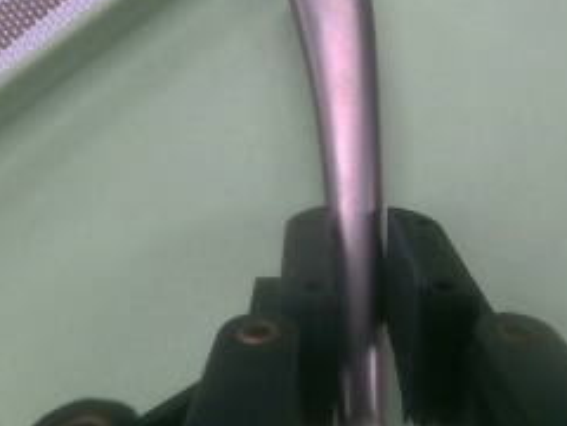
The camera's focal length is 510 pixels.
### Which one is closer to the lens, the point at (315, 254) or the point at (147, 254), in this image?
point at (315, 254)

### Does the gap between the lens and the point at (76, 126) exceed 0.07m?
yes

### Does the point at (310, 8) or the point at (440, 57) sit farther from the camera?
point at (440, 57)

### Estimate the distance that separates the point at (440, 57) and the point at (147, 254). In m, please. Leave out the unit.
0.089

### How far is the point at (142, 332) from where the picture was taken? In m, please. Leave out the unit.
0.120

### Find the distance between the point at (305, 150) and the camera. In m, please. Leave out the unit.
0.127

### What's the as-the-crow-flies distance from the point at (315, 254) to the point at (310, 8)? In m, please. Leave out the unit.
0.053

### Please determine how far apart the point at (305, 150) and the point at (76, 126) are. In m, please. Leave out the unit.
0.056

